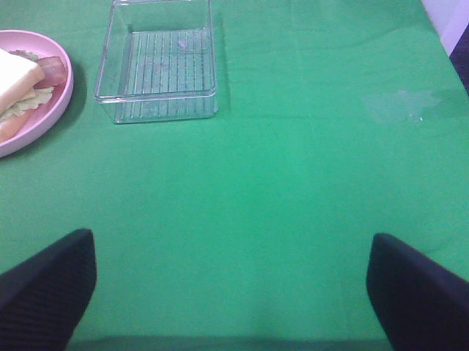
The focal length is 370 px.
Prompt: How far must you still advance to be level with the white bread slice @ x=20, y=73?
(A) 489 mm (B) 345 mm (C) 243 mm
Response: (B)

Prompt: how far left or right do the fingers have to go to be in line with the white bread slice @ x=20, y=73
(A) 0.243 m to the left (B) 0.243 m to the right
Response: (A)

